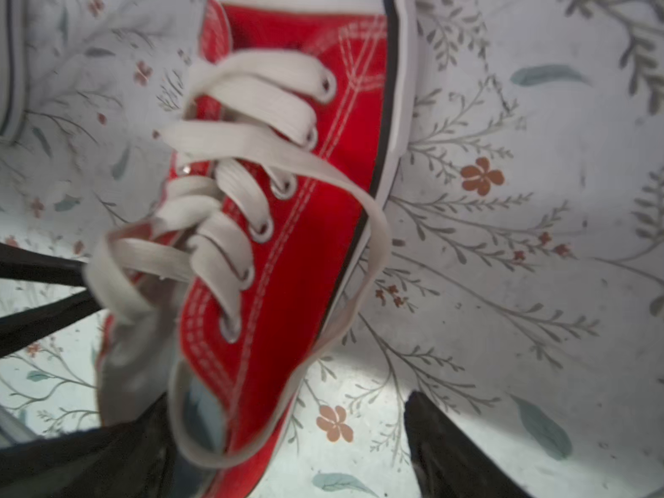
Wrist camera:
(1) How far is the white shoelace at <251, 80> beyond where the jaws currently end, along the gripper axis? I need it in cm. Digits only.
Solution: 4
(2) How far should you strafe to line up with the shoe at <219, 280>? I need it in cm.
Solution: left 2
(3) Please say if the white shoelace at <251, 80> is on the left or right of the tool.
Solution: left
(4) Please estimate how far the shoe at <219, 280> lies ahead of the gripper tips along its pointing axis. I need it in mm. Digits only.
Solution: 7
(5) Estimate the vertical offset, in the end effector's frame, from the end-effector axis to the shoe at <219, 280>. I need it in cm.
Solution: up 4
